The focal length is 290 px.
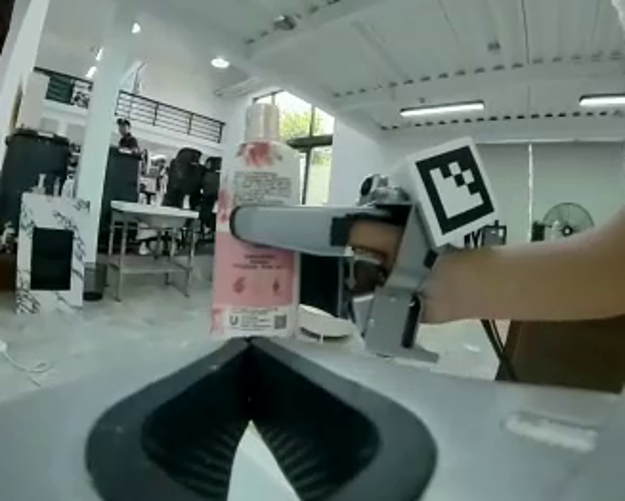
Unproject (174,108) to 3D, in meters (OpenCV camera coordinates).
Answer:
(-2.739, -2.918, 4.939)

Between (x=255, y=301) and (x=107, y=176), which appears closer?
(x=255, y=301)

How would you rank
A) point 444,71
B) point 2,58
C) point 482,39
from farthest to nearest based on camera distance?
point 444,71
point 482,39
point 2,58

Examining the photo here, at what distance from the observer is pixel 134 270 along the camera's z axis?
2120 mm

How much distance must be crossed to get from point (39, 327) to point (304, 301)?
1.940 m

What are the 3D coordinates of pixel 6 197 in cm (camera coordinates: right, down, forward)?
(-241.6, -32.8, 146.0)

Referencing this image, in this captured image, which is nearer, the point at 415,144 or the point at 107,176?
the point at 107,176

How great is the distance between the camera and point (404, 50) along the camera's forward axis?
9.589 ft

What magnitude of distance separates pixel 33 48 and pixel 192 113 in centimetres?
328.4

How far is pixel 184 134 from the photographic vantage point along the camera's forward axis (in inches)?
204.70

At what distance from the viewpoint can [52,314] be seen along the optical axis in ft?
4.733

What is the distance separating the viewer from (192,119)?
5129mm

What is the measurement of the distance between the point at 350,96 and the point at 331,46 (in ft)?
4.326

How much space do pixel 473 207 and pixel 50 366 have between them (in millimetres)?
1698

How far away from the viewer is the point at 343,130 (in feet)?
18.734

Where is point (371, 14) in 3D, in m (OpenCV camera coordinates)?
(0.644, -2.026, 2.085)

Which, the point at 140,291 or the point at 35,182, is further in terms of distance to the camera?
the point at 140,291

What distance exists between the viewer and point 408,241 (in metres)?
0.188

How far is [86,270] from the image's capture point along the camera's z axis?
73.21 inches

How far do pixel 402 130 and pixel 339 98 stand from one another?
1.677m

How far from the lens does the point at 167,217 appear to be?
89.56 inches

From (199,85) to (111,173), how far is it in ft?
13.839

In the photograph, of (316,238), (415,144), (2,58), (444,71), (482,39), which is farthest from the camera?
(415,144)
